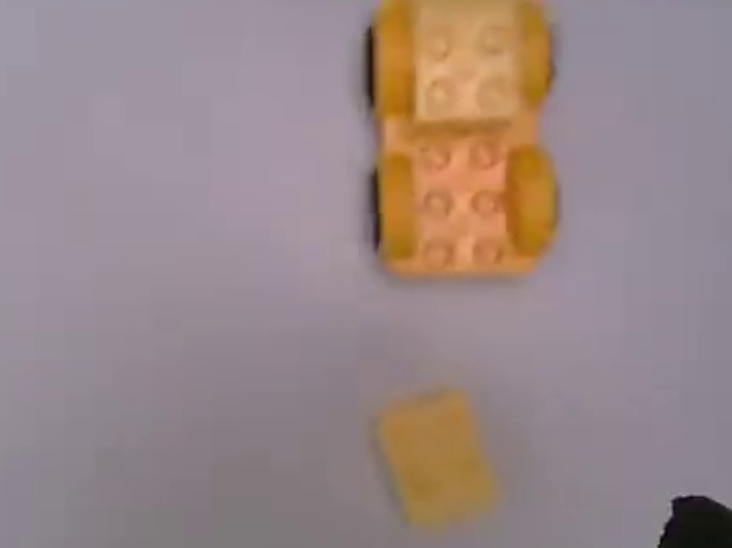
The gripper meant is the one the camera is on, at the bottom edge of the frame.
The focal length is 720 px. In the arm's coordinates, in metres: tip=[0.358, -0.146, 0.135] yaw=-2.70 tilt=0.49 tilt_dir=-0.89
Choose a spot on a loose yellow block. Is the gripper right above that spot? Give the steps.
Loose yellow block: pixel (438, 460)
Where the gripper would land: (375, 380)
Error right in the picture ≈ 0.022 m
Error up in the picture ≈ -0.025 m
Picture right, in the arm's axes = (cos(yaw), sin(yaw)) = (cos(-2.70), sin(-2.70)) = (-0.904, -0.427)
Picture up, in the arm's axes = (-sin(yaw), cos(yaw)) = (0.427, -0.904)
Move = error right × picture right + error up × picture up = 0.022 × (-0.904, -0.427) + (-0.025) × (0.427, -0.904) = (-0.031, 0.013) m
Target = tip + move = (0.358, -0.146) + (-0.031, 0.013) = (0.327, -0.133) m
Length of the move = √((-0.031)² + 0.013²) = 0.034 m
Lined up (within 0.02 m)? 0.034 ≥ 0.02, so no
